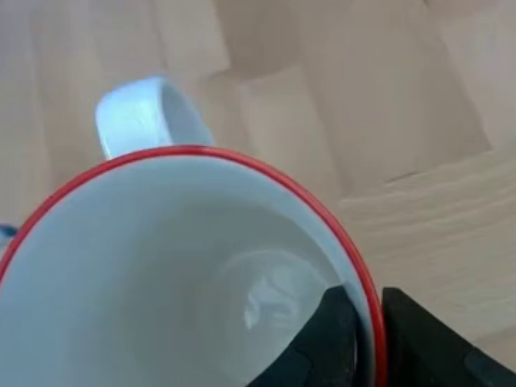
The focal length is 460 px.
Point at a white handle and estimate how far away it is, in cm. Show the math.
Pixel: (148, 116)
Edges: (97, 121), (194, 109)
Apparent size = √((194 − 97)² + (121 − 109)²) = 98 px
Physical size ≈ 2.6 cm
Distance from the camera = focal length × physical size / apparent size = 460 × 2.6 / 98 = 12.2 cm
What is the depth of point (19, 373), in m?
0.10
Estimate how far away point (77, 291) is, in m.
0.11
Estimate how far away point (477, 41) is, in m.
0.31
